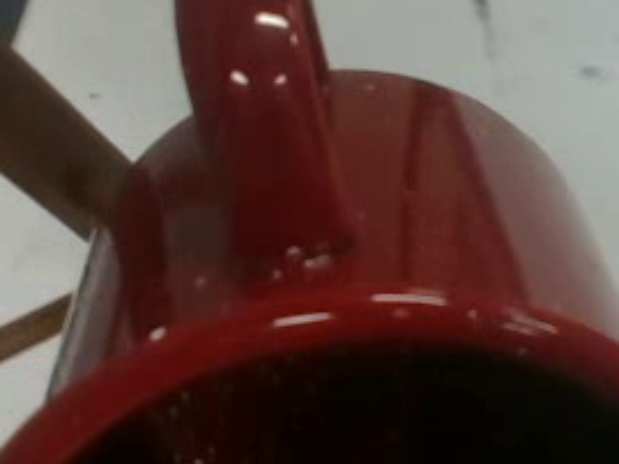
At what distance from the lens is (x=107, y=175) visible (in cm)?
33.9

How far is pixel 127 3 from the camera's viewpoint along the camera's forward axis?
643mm

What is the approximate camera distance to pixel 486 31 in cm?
57.3

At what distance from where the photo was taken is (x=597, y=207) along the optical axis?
523 millimetres

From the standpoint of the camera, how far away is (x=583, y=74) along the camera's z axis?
0.549 m

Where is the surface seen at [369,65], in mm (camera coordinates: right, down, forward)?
(25, -70, 583)

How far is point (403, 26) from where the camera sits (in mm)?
588

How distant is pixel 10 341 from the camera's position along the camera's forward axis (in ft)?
1.260

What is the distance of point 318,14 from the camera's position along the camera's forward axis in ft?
1.987

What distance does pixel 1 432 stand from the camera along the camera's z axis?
0.570 m
